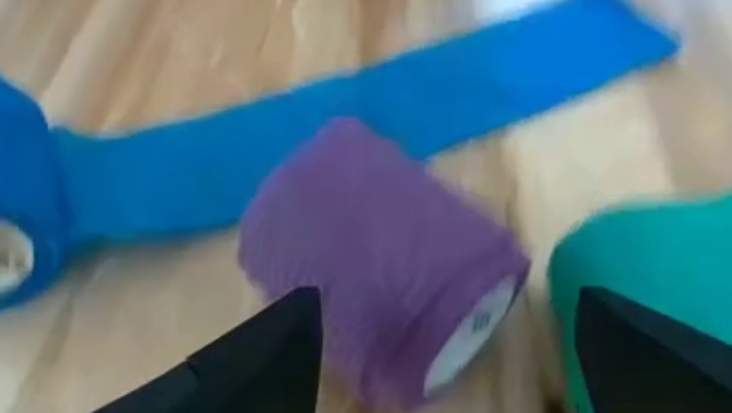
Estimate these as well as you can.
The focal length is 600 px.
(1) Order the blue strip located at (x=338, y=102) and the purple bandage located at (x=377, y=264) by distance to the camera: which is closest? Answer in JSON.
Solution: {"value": "purple bandage"}
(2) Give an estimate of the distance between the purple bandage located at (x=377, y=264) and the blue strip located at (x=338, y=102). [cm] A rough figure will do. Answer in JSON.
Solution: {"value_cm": 11}
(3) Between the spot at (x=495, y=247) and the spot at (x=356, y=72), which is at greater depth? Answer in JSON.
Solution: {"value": "spot at (x=356, y=72)"}
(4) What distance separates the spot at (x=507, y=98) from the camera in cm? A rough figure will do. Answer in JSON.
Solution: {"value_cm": 22}
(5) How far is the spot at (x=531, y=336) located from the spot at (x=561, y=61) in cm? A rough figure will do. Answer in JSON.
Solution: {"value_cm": 13}
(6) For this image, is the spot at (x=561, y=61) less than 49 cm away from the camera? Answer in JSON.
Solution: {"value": true}
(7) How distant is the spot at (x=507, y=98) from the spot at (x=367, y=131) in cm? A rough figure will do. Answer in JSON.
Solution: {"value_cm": 10}
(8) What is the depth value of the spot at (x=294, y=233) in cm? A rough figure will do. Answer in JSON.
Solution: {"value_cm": 13}
